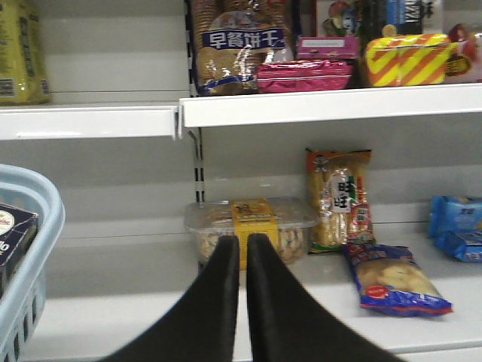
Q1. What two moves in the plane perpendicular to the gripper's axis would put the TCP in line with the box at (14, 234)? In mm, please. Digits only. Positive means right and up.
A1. -163, -72

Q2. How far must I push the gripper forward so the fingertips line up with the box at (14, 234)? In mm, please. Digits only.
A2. 140

